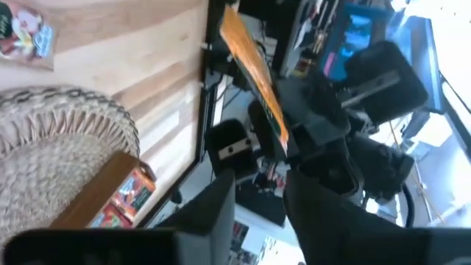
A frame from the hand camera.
Question: Which way, up or down in its own camera frame, should the end effector shift to point directly at the packet at (28,32)?
Answer: up

Question: Camera view: the packet at (28,32) left or right of the gripper?
Answer: left

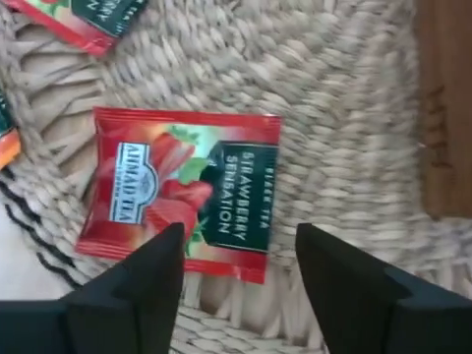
Question: Which way, up or down in its own camera frame, should the end effector shift to point directly at the red tea sachet at (188,161)?
Answer: up

Question: Camera view: the red tea sachet at (188,161) left or right of the gripper?
Answer: left

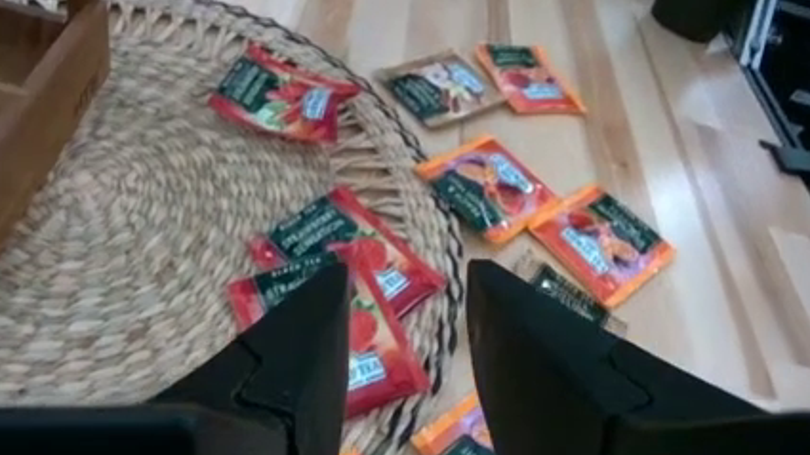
Question: Camera view: the green label at (460,191) left or right of the gripper?
Answer: right

